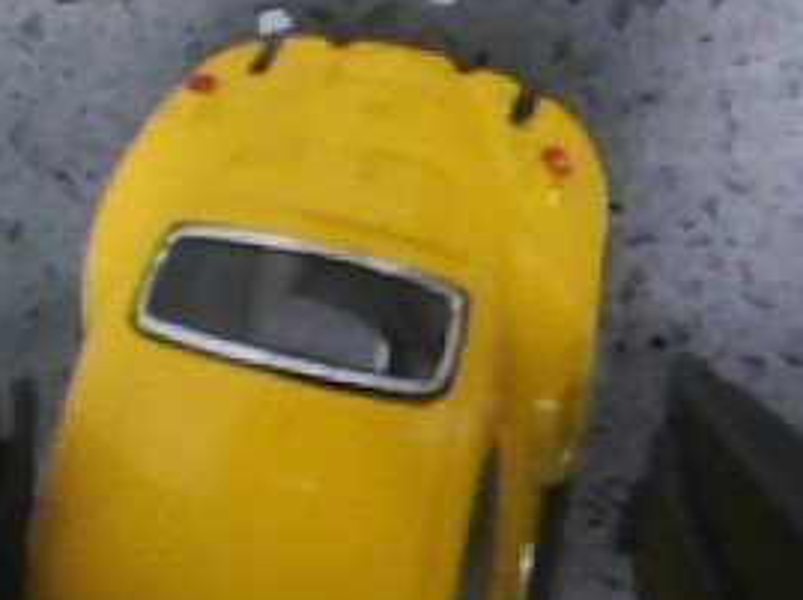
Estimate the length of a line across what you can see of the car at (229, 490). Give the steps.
Actual size: about 3.9 cm
Opposite edges: (54, 458), (536, 547)
Size in pixels = sqrt((536 - 54)^2 + (547 - 458)^2) = 490 px
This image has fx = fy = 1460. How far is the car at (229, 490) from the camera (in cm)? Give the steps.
Depth = focal length * actual size / size in pixels = 1460 * 3.9 / 490 = 11.6 cm
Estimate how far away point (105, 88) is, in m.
0.15
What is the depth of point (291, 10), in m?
0.15
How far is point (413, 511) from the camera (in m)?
0.11
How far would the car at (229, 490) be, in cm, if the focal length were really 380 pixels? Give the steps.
Depth = focal length * actual size / size in pixels = 380 * 3.9 / 490 = 3.0 cm
